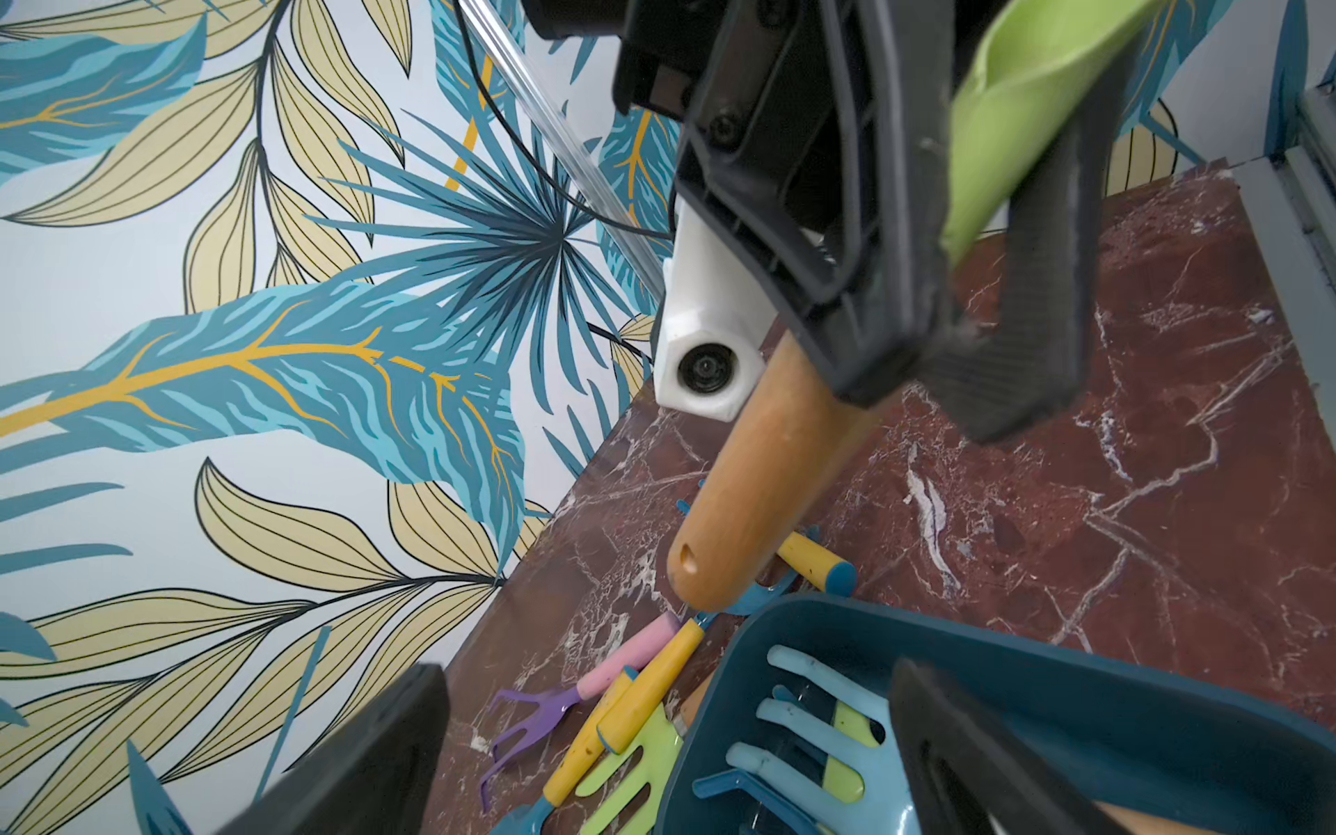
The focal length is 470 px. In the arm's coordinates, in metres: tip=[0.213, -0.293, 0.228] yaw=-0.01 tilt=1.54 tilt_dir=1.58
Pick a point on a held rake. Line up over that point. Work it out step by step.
Held rake: at (758, 490)
Spot straight below the gripper: below the image
Offset right in the image: about 0.033 m
Offset up in the image: about 0.018 m
Image right, in the arm's axes = (cos(yaw), sin(yaw)) = (cos(-0.01), sin(-0.01)) = (1.000, -0.010)
Image up, in the arm's axes = (-sin(yaw), cos(yaw)) = (0.010, 1.000)
Move = offset right * image right + offset up * image up = 0.033 * (1.000, -0.010) + 0.018 * (0.010, 1.000) = (0.033, 0.018) m
New position = tip + move = (0.213, -0.293) + (0.033, 0.018) = (0.246, -0.275) m
Distance to move = sqrt(0.033^2 + 0.018^2) = 0.038 m
Lined up to begin with (within 0.02 m)? 0.038 >= 0.02, so no
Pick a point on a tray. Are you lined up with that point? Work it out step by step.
Tray: at (1012, 649)
Spot straight below the gripper: below the image
Offset right in the image: about 0.074 m
Offset up in the image: about 0.070 m
Image right, in the arm's axes = (cos(yaw), sin(yaw)) = (cos(-0.01), sin(-0.01)) = (1.000, -0.010)
Image up, in the arm's axes = (-sin(yaw), cos(yaw)) = (0.010, 1.000)
Move = offset right * image right + offset up * image up = 0.074 * (1.000, -0.010) + 0.070 * (0.010, 1.000) = (0.075, 0.069) m
New position = tip + move = (0.213, -0.293) + (0.075, 0.069) = (0.288, -0.224) m
Distance to move = sqrt(0.075^2 + 0.069^2) = 0.102 m
Lined up (within 0.02 m)? 0.102 >= 0.02, so no
